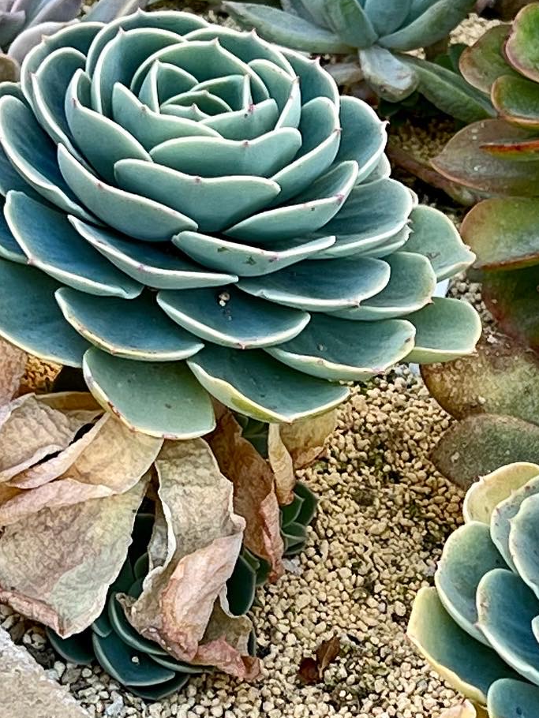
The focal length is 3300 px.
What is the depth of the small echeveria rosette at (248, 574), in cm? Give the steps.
Opposite edges: (299, 482), (132, 693)
Actual span: about 7.4 cm
Span in pixels = sqrt((299 - 132)^2 + (693 - 482)^2) = 269 px
Depth = focal length * actual span / span in pixels = 3300 * 7.4 / 269 = 90.8 cm
